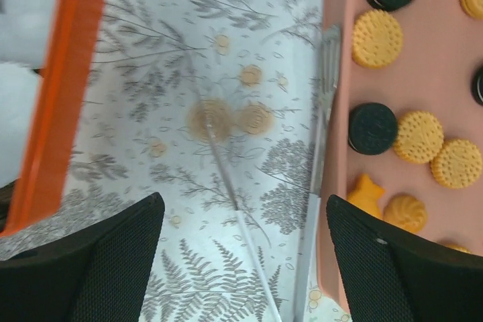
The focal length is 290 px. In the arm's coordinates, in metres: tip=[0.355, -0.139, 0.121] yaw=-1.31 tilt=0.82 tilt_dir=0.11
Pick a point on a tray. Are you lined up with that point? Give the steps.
Tray: at (447, 73)
Spot straight below the gripper: (227, 176)
Error right in the picture ≈ 0.206 m
Error up in the picture ≈ 0.097 m
Picture right, in the arm's axes = (cos(yaw), sin(yaw)) = (cos(-1.31), sin(-1.31)) = (0.258, -0.966)
Picture up, in the arm's axes = (-sin(yaw), cos(yaw)) = (0.966, 0.258)
Move = error right * picture right + error up * picture up = 0.206 * (0.258, -0.966) + 0.097 * (0.966, 0.258) = (0.147, -0.174) m
Target = tip + move = (0.355, -0.139) + (0.147, -0.174) = (0.502, -0.313) m
Length of the move = sqrt(0.147^2 + (-0.174)^2) = 0.228 m
Lined up (within 0.02 m)? 0.228 >= 0.02, so no
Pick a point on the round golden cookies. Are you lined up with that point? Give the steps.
Round golden cookies: at (419, 136)
Spot straight below the gripper: (227, 176)
Error right in the picture ≈ 0.170 m
Error up in the picture ≈ 0.037 m
Picture right, in the arm's axes = (cos(yaw), sin(yaw)) = (cos(-1.31), sin(-1.31)) = (0.258, -0.966)
Picture up, in the arm's axes = (-sin(yaw), cos(yaw)) = (0.966, 0.258)
Move = error right * picture right + error up * picture up = 0.170 * (0.258, -0.966) + 0.037 * (0.966, 0.258) = (0.080, -0.155) m
Target = tip + move = (0.355, -0.139) + (0.080, -0.155) = (0.435, -0.294) m
Length of the move = sqrt(0.080^2 + (-0.155)^2) = 0.174 m
Lined up (within 0.02 m)? 0.174 >= 0.02, so no
